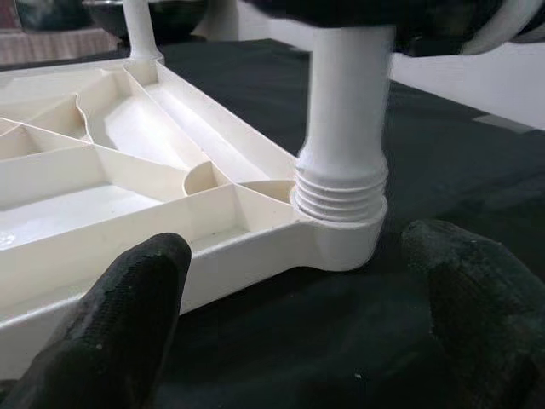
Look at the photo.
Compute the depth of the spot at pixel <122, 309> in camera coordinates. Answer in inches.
2.5in from the camera.

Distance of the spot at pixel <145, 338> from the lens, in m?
0.067m, roughly.

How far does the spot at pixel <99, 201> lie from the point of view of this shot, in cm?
It's roughly 26.7cm from the lens.

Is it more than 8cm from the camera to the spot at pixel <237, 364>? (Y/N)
Y

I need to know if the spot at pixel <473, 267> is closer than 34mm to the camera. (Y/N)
N

